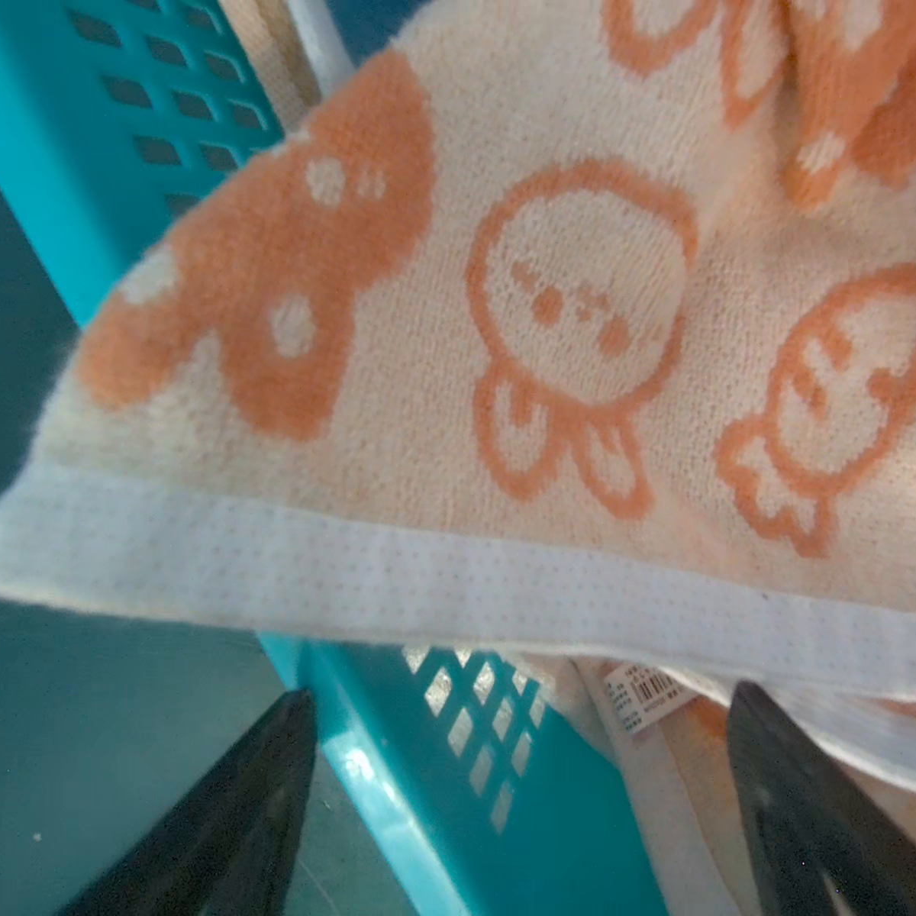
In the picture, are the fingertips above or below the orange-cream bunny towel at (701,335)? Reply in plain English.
The fingertips appear below the orange-cream bunny towel at (701,335) in the picture.
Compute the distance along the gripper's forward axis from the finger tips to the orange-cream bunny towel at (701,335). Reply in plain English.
In the gripper's forward direction, the gap from the tips to the orange-cream bunny towel at (701,335) measures 0.040m.
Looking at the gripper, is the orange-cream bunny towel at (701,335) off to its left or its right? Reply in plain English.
Compared with the jaws, the orange-cream bunny towel at (701,335) is off to the right.
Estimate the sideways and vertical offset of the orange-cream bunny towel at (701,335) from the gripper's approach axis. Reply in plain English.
The sideways and vertical offset from the gripper's axis to the orange-cream bunny towel at (701,335) is 0.041m right and 0.057m up.
